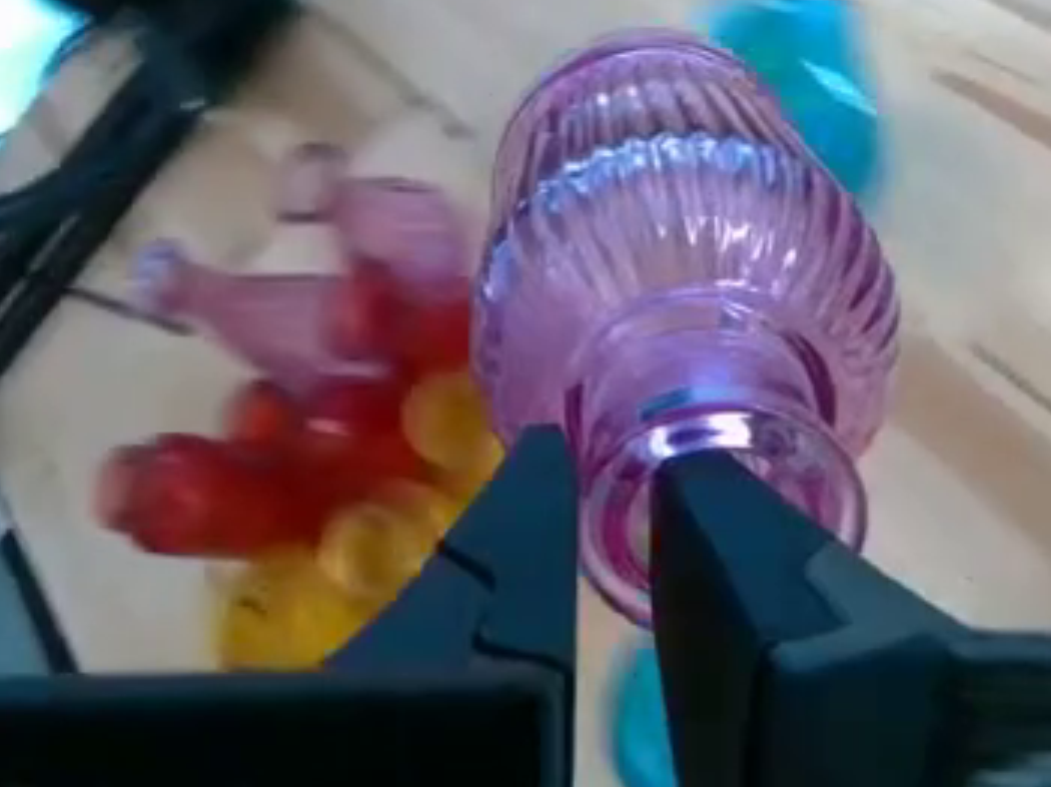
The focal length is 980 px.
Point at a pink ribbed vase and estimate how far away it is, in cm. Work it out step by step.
Pixel: (683, 301)
Edge pixels: (493, 411), (866, 224)
Size in pixels = √((866 − 493)² + (411 − 224)²) = 417 px
True size ≈ 5.5 cm
Distance from the camera = focal length × true size ÷ size in pixels = 980 × 5.5 ÷ 417 = 12.9 cm
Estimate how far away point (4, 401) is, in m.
0.734
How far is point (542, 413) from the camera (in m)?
0.125
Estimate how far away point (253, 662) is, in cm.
39.0
